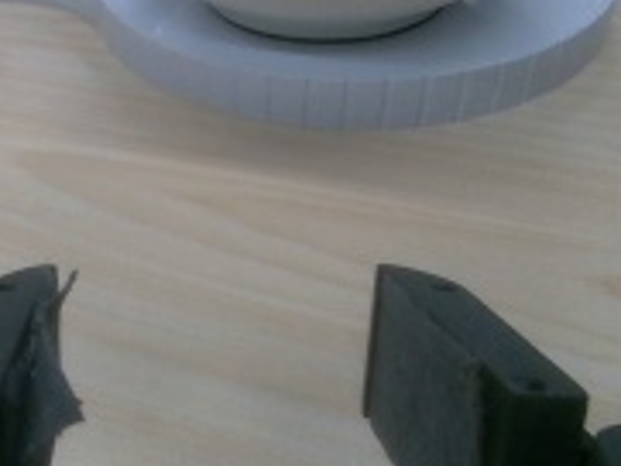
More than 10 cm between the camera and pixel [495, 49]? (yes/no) yes
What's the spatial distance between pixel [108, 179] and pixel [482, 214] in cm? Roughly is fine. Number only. 9
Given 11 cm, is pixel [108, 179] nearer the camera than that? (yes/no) no
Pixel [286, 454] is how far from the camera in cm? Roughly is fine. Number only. 14
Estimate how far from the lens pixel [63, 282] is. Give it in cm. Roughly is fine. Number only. 16
